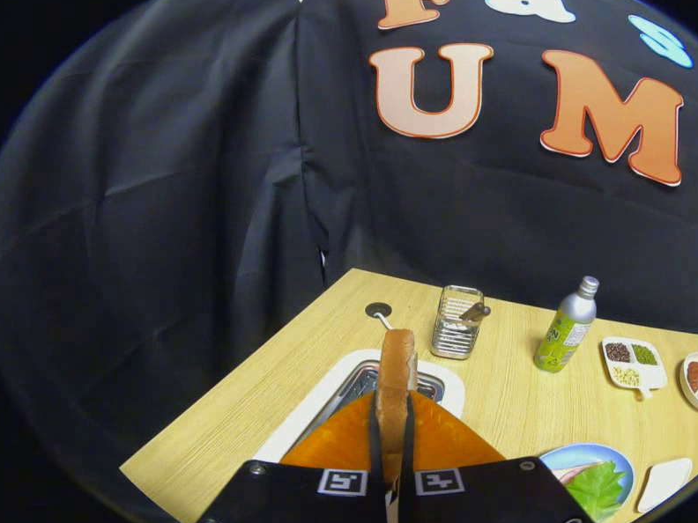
So how far away from us is the bottle at pixel (567, 326) in this picture? Use millimetres. 326 millimeters
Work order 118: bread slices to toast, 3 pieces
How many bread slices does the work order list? 3 pieces
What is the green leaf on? The green leaf is on a blue-rimmed plate.
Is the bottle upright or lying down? upright
Does the camera see the spot at pixel (350, 387) at a greater distance than the wooden table at pixel (244, 423)? no
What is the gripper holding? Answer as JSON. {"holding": "slice of bread"}
